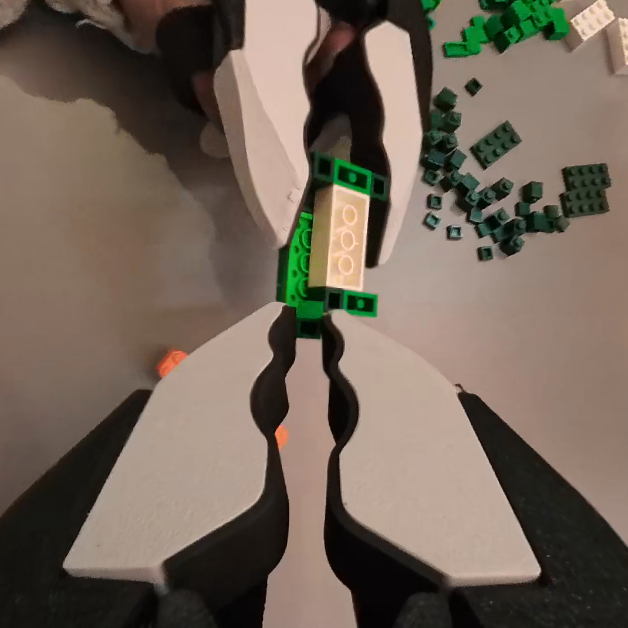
the spot at pixel (556, 505) camera distance - 7.1 centimetres
the spot at pixel (110, 345) observed depth - 22.7 centimetres
the spot at pixel (556, 505) distance from the spot at pixel (249, 242) - 20.6 centimetres
distance from camera to the spot at pixel (301, 217) - 15.6 centimetres
the spot at pixel (397, 45) ↔ the spot at pixel (139, 158) distance - 13.5 centimetres
depth at the spot at pixel (397, 45) - 18.5 centimetres
the spot at pixel (226, 436) depth from viewpoint - 8.2 centimetres
camera depth of the spot at pixel (139, 158) - 24.5 centimetres
